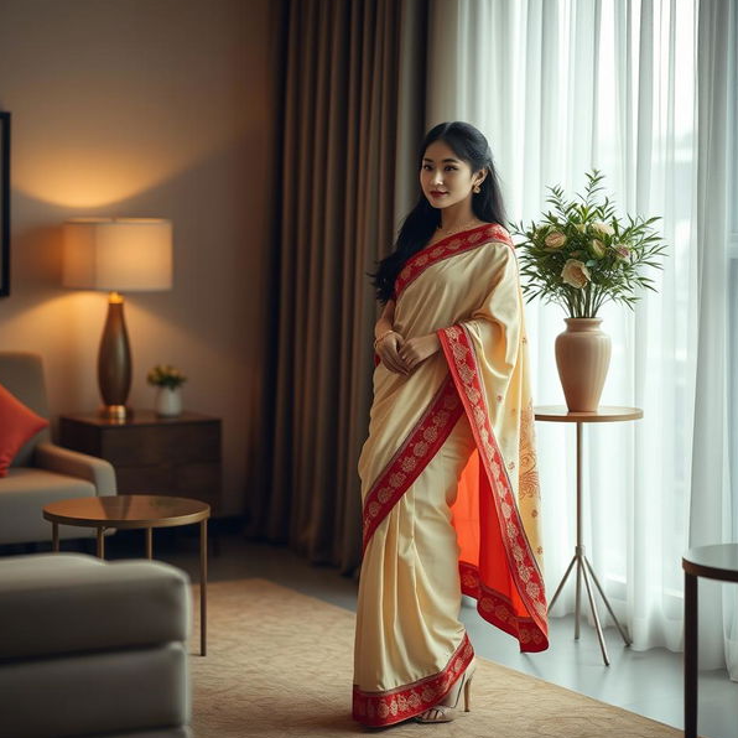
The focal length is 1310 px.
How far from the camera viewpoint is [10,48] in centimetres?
561

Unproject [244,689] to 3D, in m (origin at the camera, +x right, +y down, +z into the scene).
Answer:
(-0.36, 0.93, 3.82)

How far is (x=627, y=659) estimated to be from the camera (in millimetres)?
4190

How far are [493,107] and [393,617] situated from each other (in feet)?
7.10

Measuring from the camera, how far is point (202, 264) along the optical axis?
242 inches

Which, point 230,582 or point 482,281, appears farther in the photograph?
point 230,582

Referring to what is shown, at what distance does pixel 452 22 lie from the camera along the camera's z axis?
4.86m

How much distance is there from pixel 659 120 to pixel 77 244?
99.4 inches

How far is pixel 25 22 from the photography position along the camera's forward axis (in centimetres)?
564

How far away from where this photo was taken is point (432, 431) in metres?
3.55

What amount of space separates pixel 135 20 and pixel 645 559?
11.0 ft

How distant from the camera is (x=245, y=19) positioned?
6.16 m

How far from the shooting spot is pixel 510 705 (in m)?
3.68

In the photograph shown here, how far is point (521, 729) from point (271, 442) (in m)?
2.93

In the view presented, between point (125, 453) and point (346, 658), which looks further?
point (125, 453)

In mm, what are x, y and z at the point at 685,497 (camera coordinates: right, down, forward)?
(1027, 416, 4256)

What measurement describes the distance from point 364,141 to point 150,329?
1414 mm

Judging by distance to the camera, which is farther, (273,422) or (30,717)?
(273,422)

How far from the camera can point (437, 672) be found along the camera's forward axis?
11.5ft

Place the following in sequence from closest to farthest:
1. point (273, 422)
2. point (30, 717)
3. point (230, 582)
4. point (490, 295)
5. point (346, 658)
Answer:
point (30, 717)
point (490, 295)
point (346, 658)
point (230, 582)
point (273, 422)

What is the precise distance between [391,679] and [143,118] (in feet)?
11.0

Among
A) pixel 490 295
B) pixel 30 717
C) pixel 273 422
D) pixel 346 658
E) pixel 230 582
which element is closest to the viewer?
pixel 30 717

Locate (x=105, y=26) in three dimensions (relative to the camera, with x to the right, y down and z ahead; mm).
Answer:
(-1170, -1523, 5824)
